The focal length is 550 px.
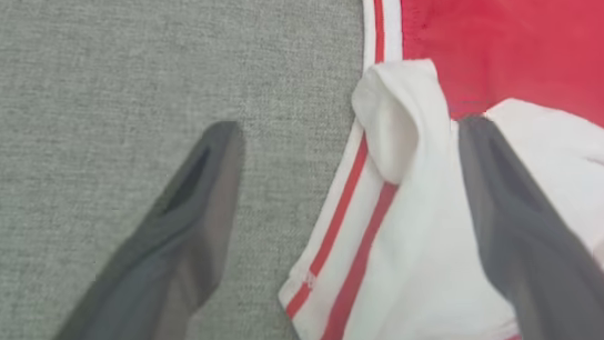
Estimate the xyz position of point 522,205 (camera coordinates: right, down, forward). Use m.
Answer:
(0.033, 0.005, 0.079)

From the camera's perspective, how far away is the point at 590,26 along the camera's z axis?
0.789 feet

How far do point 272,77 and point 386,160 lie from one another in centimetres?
5.6

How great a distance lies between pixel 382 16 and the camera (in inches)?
8.72

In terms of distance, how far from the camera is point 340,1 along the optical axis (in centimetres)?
22.8

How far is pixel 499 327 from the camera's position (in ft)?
0.54

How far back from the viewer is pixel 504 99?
215 millimetres

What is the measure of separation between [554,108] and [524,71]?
2.0 cm

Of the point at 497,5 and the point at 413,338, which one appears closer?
the point at 413,338

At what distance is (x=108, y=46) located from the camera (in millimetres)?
207

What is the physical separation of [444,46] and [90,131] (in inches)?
5.46

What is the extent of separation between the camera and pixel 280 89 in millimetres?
208

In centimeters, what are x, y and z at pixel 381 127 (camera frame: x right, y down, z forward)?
(2.8, -1.5, 19.1)

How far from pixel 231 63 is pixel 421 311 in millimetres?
112

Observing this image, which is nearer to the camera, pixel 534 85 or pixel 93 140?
pixel 93 140

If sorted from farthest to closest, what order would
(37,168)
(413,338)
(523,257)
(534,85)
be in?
1. (534,85)
2. (37,168)
3. (413,338)
4. (523,257)

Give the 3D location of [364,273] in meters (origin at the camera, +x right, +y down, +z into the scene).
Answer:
(0.019, 0.030, 0.168)

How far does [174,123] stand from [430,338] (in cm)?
11.0

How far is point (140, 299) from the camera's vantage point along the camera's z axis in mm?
79

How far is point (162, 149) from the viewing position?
0.640 feet

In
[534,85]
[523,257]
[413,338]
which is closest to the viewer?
[523,257]

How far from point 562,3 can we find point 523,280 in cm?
21.6

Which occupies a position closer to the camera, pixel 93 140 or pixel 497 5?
pixel 93 140
